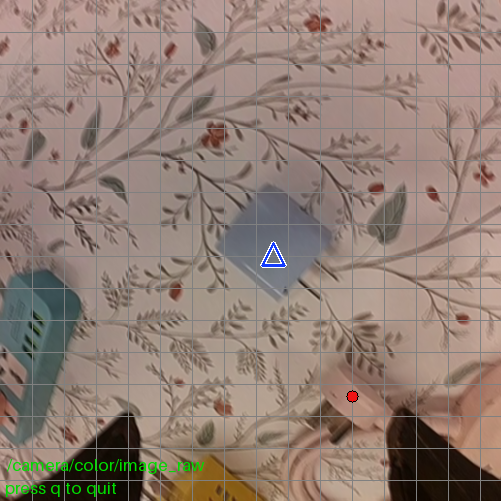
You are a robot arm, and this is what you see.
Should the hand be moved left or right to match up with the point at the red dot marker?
Right.
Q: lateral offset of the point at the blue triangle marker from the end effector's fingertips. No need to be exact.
6 mm to the right.
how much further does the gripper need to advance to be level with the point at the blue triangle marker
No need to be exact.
Around 87 mm.
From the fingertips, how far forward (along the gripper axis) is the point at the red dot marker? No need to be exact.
Around 50 mm.
